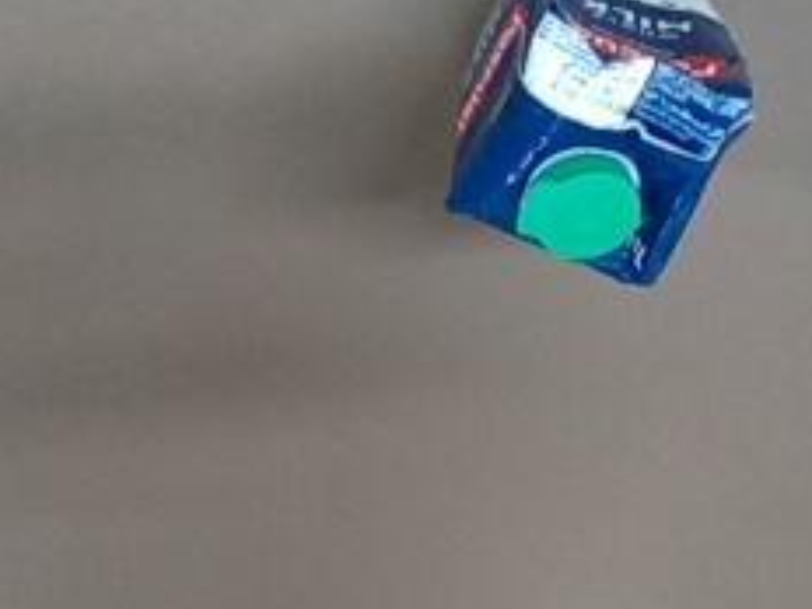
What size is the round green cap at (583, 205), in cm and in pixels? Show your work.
Actual size ≈ 3.1 cm
Endpoints: (560, 252), (609, 155)
Apparent size = √((609 − 560)² + (252 − 155)²) = 109 px
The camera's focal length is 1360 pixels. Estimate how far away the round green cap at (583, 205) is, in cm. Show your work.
Depth = focal length × actual size / apparent size = 1360 × 3.1 / 109 = 38.7 cm
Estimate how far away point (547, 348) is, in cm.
60.4
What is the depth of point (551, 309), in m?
0.598
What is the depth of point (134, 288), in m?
0.594
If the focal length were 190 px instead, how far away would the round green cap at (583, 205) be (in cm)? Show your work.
Depth = focal length × actual size / apparent size = 190 × 3.1 / 109 = 5.4 cm
